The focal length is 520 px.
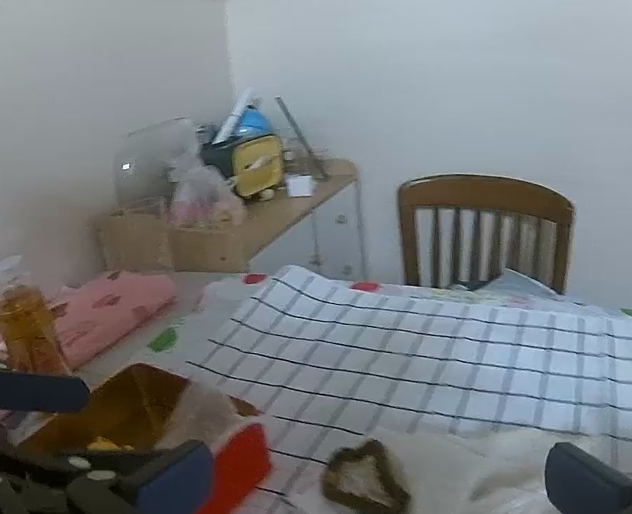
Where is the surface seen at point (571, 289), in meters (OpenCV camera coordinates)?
(0.697, 0.075, 1.305)

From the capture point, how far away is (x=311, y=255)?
117.6 centimetres

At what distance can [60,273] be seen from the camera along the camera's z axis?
0.95 m

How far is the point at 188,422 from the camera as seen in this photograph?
414 millimetres

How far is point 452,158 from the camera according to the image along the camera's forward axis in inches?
52.06

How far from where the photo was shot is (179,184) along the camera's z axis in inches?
38.77

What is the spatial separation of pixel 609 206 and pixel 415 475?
1120 mm

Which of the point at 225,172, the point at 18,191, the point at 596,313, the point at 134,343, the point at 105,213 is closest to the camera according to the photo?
the point at 596,313

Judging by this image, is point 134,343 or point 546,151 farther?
point 546,151

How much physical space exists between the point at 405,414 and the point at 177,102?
1043 millimetres

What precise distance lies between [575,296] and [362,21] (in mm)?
943

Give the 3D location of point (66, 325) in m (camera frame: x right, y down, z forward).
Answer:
(-0.412, 0.099, 0.780)

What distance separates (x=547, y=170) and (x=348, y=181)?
1.694 ft

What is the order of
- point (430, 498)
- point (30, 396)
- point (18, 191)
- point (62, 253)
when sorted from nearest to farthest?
point (30, 396) < point (430, 498) < point (18, 191) < point (62, 253)

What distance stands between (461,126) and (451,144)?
0.06 meters

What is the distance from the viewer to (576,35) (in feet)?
3.54

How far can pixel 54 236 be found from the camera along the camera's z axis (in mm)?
935

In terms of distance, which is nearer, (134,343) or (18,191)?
(134,343)

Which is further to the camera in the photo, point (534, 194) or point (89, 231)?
point (534, 194)

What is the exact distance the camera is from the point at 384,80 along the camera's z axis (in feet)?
4.32

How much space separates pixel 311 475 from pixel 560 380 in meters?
0.29

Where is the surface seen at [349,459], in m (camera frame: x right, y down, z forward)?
(0.025, 0.162, 0.395)

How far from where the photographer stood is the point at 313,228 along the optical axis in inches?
46.65
